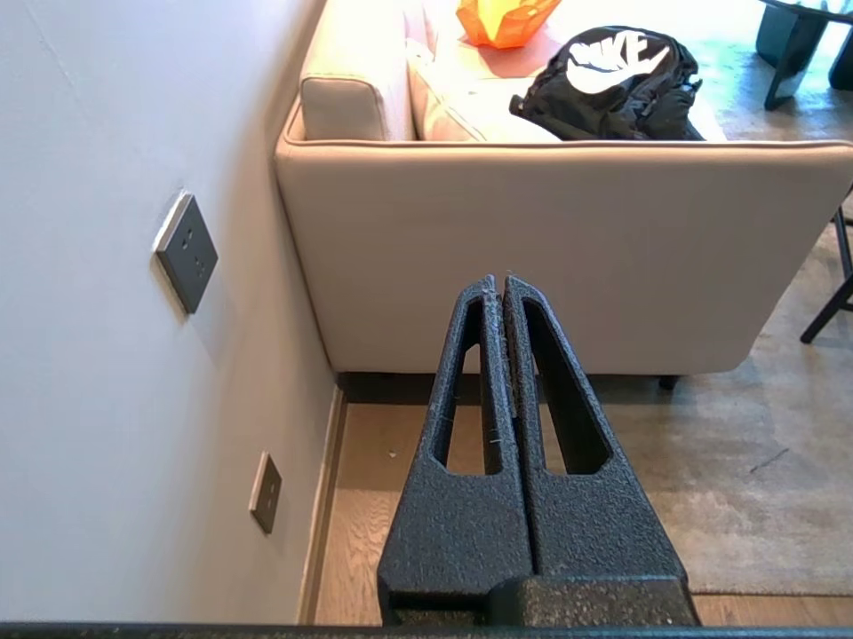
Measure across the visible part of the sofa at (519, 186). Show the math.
Actual size ≈ 82.2 cm
Endpoints: (278, 184), (847, 189)
Size in the image = √((847 − 278)² + (189 − 184)²) = 569 px
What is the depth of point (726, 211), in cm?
86.5
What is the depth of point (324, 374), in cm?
116.0
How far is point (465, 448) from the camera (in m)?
1.239
